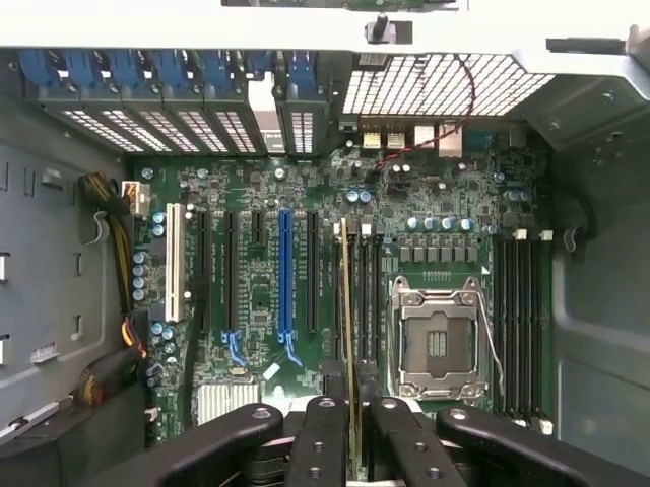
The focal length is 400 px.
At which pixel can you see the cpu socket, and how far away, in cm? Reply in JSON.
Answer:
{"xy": [437, 340], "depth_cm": 30.9}

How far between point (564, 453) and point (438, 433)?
0.089 feet

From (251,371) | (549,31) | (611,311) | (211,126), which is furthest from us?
(251,371)

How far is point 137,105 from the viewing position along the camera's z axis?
203mm

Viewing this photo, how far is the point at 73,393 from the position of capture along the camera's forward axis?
0.235 metres

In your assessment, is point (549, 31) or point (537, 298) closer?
point (549, 31)

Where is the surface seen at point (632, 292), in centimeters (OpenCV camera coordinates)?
(18.9, 2.7, 24.2)

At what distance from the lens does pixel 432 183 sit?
312mm

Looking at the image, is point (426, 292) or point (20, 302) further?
point (426, 292)

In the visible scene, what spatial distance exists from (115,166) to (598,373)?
0.369 m

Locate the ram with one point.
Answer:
[348, 294]

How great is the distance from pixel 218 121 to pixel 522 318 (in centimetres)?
26.1

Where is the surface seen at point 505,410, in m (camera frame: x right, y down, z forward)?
(0.140, 0.125, 0.306)

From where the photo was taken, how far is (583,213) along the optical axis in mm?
283

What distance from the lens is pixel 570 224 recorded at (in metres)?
0.297

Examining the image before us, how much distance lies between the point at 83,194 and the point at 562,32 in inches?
10.89

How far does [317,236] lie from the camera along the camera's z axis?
0.304m

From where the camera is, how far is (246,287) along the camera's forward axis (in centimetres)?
30.7

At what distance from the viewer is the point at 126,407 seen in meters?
0.253
